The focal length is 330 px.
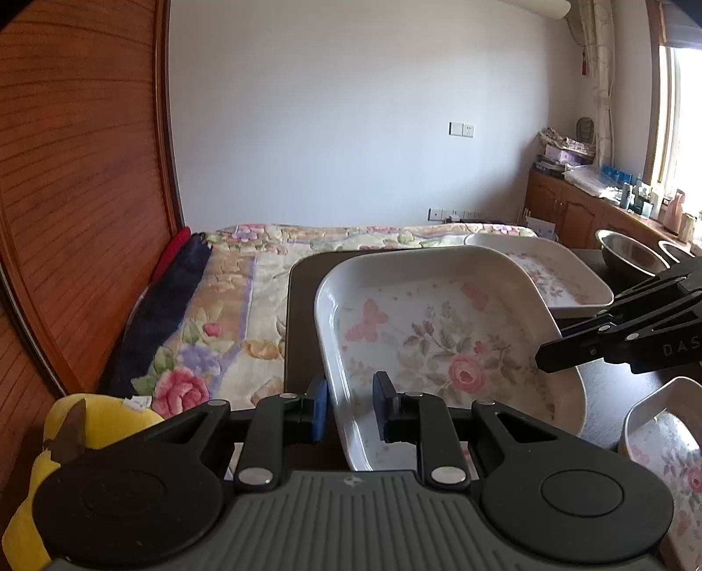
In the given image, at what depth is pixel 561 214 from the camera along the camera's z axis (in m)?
1.78

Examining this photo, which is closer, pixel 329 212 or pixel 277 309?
pixel 277 309

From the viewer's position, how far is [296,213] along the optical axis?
7.148 ft

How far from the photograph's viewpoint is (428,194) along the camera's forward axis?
2163mm

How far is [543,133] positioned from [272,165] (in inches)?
78.62

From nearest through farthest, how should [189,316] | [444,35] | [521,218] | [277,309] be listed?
[189,316] → [277,309] → [444,35] → [521,218]

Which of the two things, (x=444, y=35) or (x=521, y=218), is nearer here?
(x=444, y=35)

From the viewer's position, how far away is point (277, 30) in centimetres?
145.7

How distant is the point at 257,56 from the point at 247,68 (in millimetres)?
101

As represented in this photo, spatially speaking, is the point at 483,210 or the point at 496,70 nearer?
the point at 496,70

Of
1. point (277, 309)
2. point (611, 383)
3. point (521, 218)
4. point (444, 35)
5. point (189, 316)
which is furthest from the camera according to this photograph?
point (521, 218)

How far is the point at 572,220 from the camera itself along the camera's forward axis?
167.3cm

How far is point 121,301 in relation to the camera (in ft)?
2.21

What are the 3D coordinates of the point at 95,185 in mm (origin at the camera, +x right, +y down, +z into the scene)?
(-602, -271, 534)

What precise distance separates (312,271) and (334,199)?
1.95 m

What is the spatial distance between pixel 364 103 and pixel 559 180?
139.8 cm

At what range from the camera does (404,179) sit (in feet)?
6.87

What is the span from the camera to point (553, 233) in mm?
1871

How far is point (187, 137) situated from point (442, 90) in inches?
68.74

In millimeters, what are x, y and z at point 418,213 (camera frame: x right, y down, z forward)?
(469, -638, 2239)

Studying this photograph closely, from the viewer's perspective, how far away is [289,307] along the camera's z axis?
0.893ft

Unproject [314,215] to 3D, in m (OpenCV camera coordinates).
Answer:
(-0.272, -0.601, 2.197)

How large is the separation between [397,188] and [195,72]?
1.64 m
